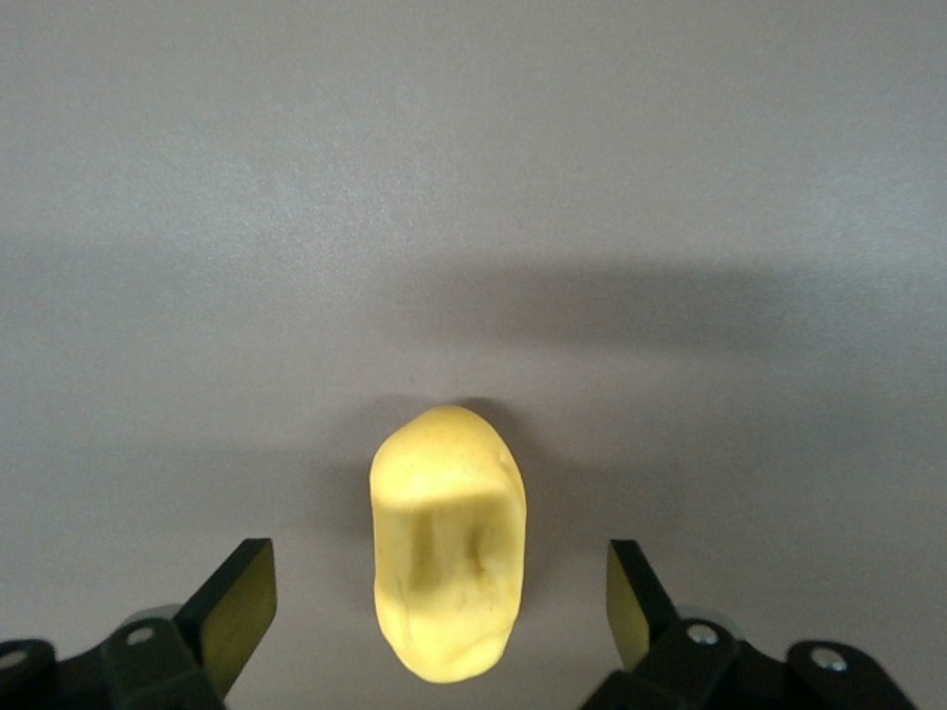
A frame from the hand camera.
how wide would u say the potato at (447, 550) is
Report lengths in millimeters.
47 mm or so.

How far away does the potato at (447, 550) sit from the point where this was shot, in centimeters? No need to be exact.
It's 17 cm away.

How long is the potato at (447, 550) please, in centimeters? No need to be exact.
close to 8 cm

